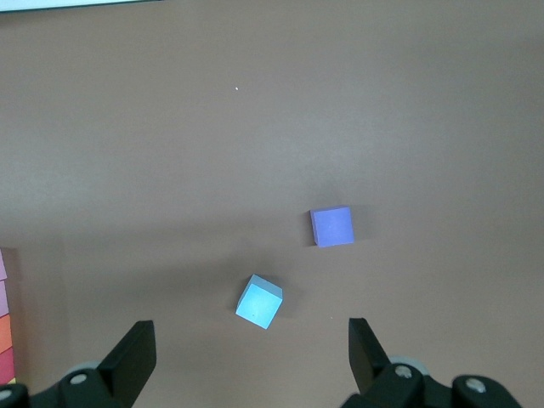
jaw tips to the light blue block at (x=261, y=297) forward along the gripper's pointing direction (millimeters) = 374
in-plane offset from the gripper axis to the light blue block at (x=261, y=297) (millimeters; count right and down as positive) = [-7, 140]
